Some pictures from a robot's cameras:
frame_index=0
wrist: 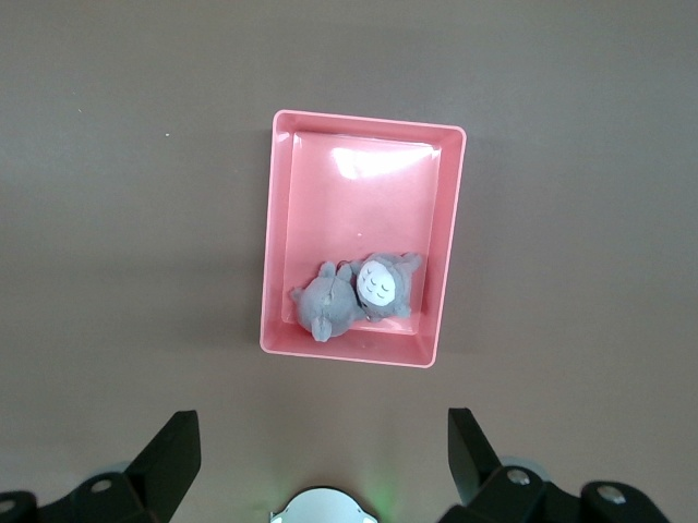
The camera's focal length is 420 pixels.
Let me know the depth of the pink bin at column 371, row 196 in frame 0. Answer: The pink bin at column 371, row 196 in frame 0 sits about 635 mm away.
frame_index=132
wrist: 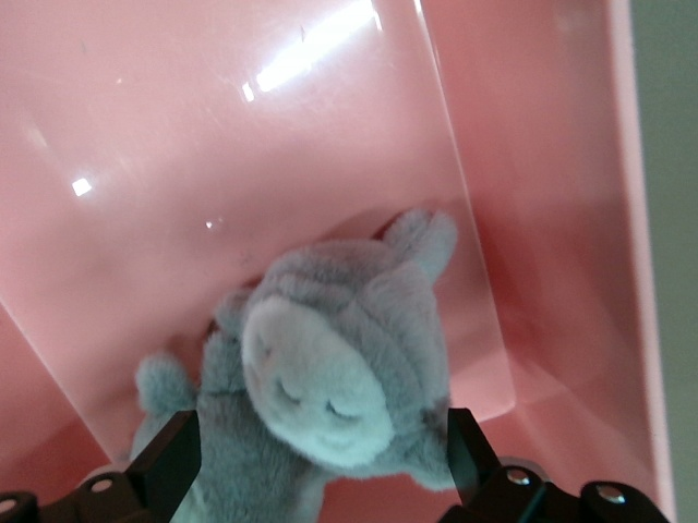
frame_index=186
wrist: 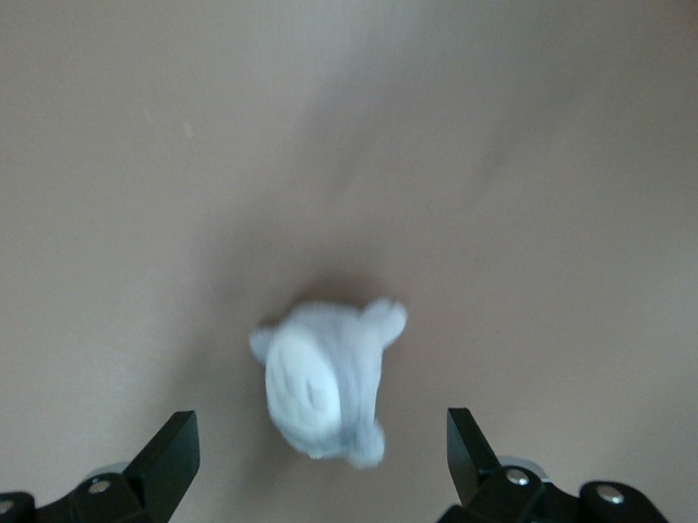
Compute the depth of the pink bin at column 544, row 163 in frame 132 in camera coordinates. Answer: Estimated at 121 mm.
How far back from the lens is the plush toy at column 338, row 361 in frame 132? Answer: Close to 133 mm.
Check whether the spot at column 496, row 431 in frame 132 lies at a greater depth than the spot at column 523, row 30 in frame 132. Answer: Yes
